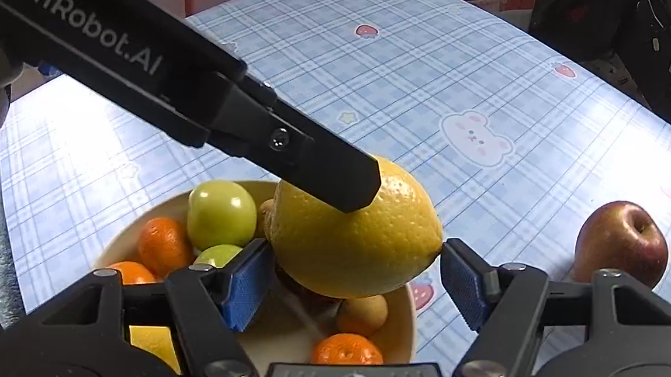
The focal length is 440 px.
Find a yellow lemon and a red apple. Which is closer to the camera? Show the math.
Yellow lemon: at (365, 252), depth ≈ 12.1 cm
Red apple: at (619, 237), depth ≈ 21.0 cm
Compare the depths: 12.1 < 21.0
Closer to the camera: yellow lemon
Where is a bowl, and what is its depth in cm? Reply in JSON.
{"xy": [284, 331], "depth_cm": 22.8}
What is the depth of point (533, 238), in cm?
27.5
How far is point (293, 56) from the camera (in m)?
0.433
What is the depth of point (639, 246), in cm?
20.1
